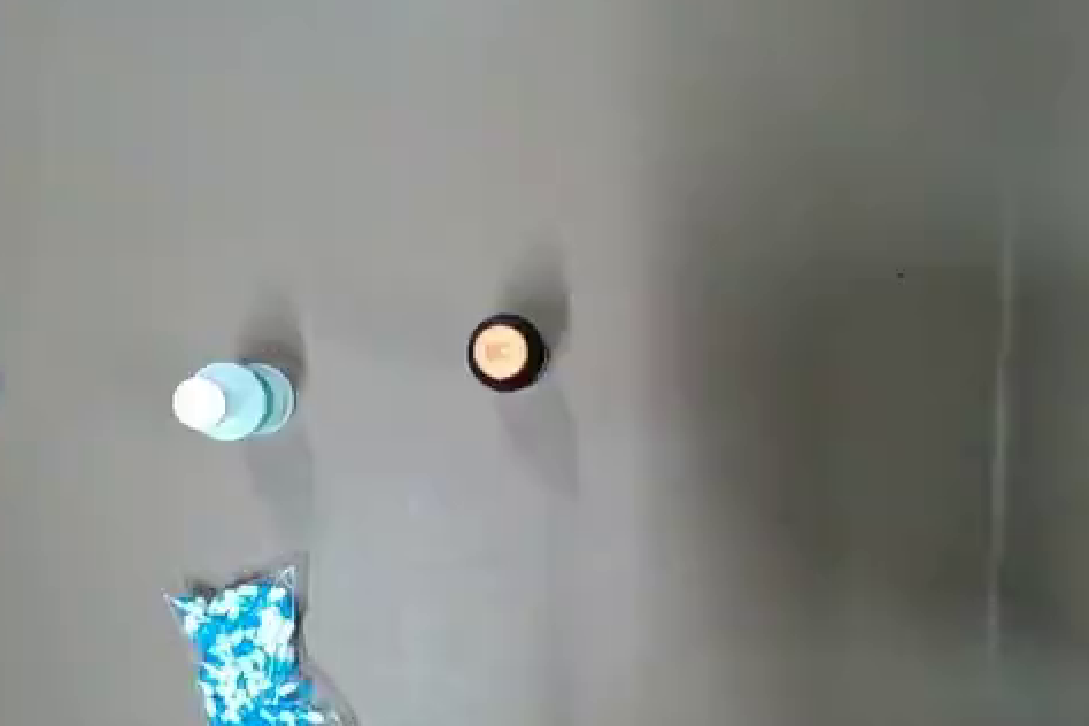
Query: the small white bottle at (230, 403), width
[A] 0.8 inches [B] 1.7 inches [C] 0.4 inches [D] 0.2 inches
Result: B
